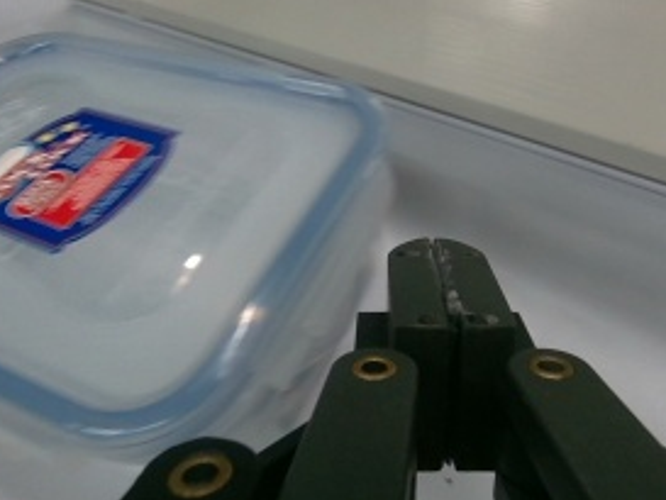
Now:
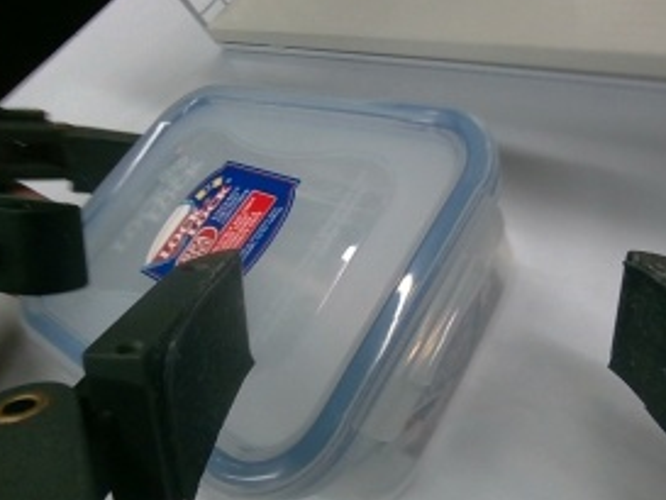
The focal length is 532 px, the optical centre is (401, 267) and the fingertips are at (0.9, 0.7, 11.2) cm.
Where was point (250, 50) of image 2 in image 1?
[102, 12]
